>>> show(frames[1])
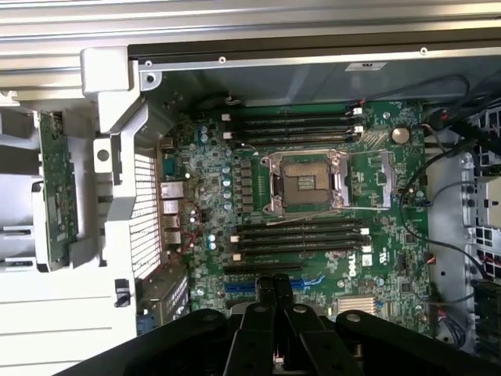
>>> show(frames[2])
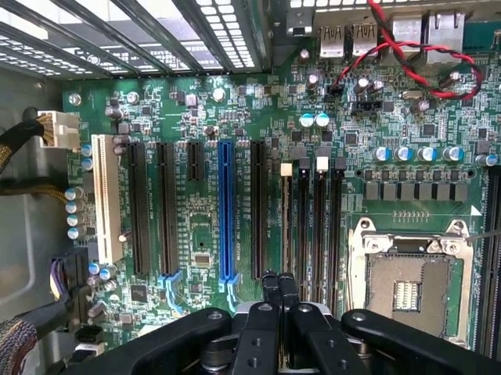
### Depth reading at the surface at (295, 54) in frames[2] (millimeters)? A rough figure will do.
190 mm

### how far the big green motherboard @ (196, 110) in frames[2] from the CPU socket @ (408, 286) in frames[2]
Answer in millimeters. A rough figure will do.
178 mm

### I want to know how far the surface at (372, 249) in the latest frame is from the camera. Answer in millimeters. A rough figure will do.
192 mm

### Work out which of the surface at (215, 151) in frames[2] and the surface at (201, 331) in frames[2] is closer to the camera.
the surface at (201, 331) in frames[2]

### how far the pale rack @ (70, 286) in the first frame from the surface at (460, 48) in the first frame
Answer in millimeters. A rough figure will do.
459 mm

